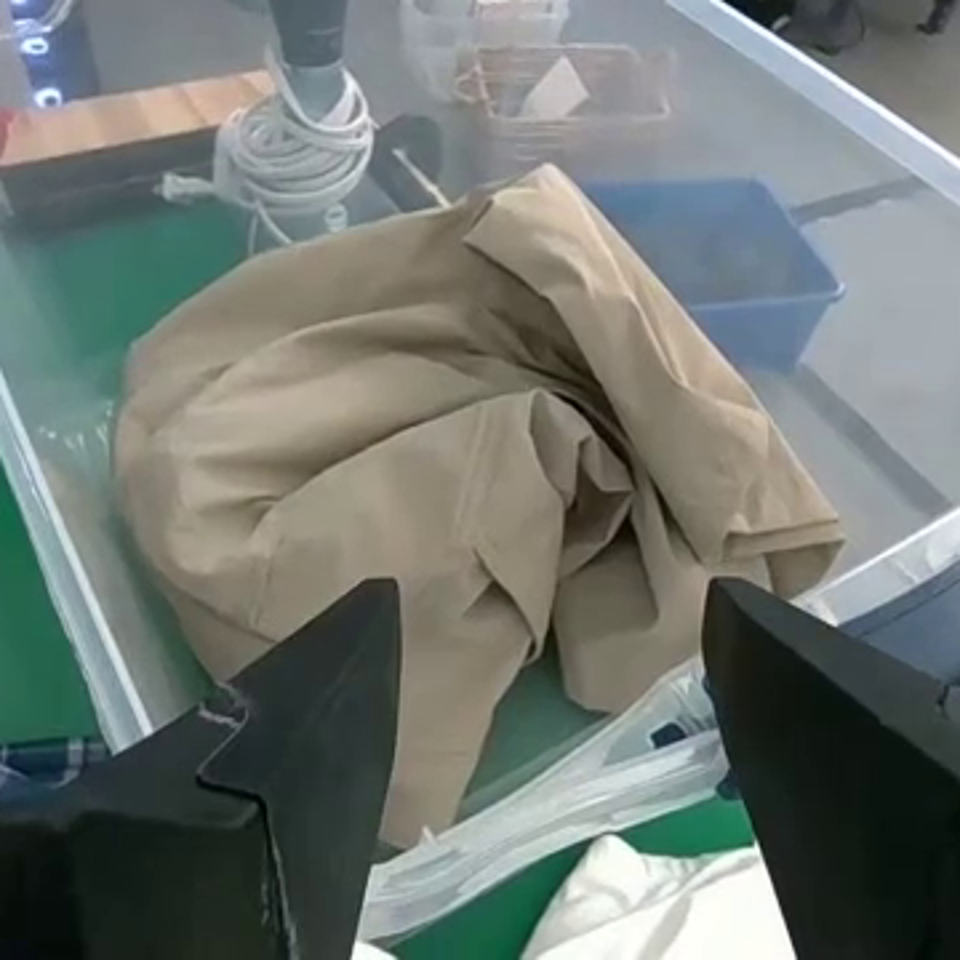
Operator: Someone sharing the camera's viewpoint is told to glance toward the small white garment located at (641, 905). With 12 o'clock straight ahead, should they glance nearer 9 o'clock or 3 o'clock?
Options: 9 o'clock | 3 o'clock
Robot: 3 o'clock
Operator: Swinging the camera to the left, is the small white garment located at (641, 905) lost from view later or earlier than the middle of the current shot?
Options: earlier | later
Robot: earlier
